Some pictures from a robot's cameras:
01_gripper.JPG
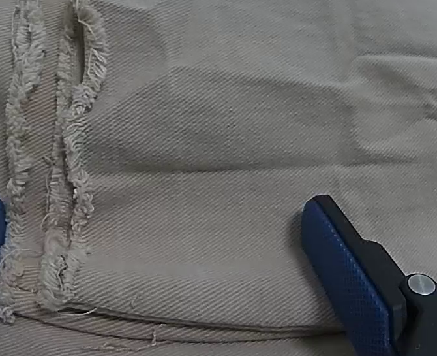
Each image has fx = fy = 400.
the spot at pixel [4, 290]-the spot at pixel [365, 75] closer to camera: spot at pixel [4, 290]
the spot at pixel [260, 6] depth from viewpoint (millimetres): 137
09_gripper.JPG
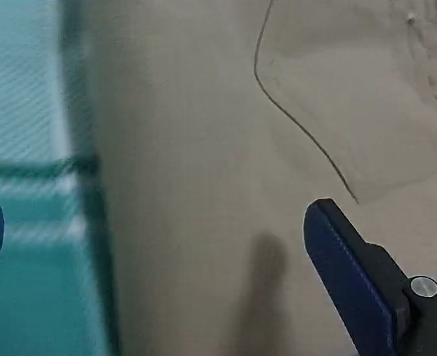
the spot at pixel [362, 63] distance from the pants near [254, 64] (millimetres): 80
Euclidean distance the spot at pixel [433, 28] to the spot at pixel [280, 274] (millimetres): 234
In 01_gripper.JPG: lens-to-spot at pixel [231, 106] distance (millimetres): 121
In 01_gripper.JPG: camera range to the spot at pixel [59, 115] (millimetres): 106
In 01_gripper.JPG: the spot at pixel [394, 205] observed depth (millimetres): 120
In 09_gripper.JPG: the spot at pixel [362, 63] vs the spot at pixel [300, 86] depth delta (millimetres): 30
